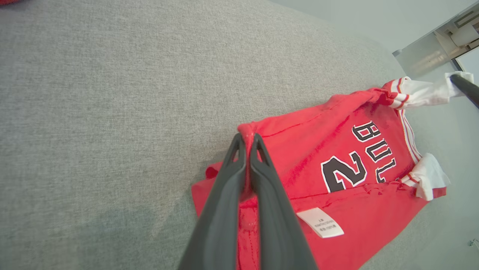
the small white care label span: 0.034 metres
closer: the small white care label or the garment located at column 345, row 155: the small white care label
